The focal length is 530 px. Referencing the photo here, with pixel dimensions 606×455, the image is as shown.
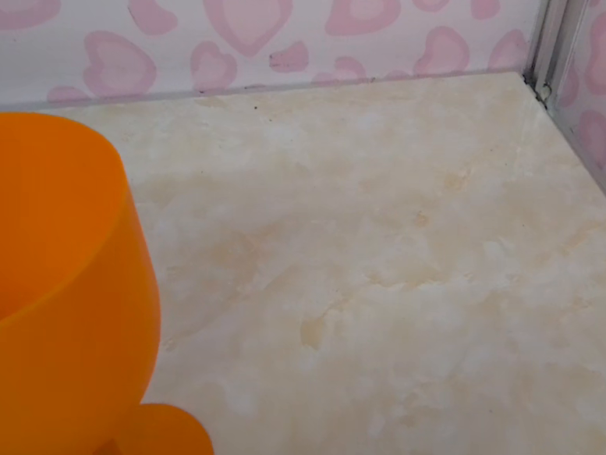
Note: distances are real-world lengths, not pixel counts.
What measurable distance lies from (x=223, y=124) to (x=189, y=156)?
0.141 ft

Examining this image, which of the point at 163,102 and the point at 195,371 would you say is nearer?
the point at 195,371

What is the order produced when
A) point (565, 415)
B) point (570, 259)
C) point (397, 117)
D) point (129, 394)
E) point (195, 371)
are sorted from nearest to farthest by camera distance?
point (129, 394), point (565, 415), point (195, 371), point (570, 259), point (397, 117)

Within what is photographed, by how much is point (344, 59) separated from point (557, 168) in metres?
0.23

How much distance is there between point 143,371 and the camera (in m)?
0.18

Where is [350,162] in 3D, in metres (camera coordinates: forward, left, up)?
(0.416, -0.041, 0.048)

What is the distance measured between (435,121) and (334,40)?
0.421ft

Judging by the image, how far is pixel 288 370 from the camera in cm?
30.3

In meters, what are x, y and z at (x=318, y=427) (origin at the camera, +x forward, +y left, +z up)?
(0.279, -0.011, -0.097)

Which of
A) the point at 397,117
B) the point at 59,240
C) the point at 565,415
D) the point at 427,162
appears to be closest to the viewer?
the point at 59,240

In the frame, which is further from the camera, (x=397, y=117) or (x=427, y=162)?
(x=397, y=117)

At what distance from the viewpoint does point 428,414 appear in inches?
10.86

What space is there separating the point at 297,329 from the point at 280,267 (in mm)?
47

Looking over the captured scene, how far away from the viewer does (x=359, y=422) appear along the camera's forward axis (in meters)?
0.28

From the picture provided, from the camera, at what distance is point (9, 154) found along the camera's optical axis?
0.19 m

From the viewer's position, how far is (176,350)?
318 mm

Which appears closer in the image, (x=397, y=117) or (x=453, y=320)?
(x=453, y=320)

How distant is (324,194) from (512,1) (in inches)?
11.05

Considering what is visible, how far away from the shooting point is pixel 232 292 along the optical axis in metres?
0.34

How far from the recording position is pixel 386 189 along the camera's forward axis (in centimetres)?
39.3

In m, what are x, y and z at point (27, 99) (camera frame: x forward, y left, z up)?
(0.514, 0.229, 0.105)

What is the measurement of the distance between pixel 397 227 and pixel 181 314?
0.15 meters

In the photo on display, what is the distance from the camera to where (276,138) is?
17.31 inches
